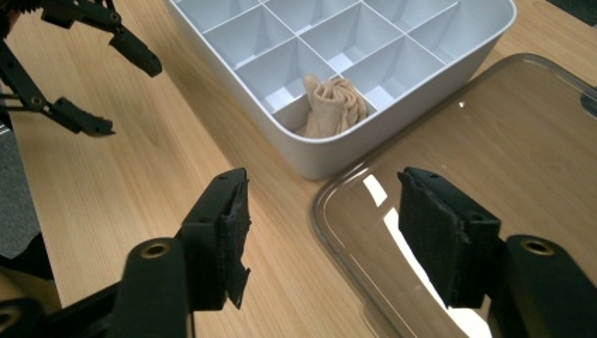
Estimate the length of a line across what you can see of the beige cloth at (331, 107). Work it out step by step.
Actual size ≈ 4.6 cm
Opposite edges: (312, 106), (367, 110)
Apparent size = √((367 - 312)² + (110 - 106)²) = 55 px
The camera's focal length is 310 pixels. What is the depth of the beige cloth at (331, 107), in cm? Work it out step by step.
Distance from the camera = focal length × actual size / apparent size = 310 × 4.6 / 55 = 25.9 cm
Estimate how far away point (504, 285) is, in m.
0.064
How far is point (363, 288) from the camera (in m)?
0.241
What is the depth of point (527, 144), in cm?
28.5
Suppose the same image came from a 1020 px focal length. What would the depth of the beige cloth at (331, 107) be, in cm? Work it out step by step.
Distance from the camera = focal length × actual size / apparent size = 1020 × 4.6 / 55 = 85.3 cm
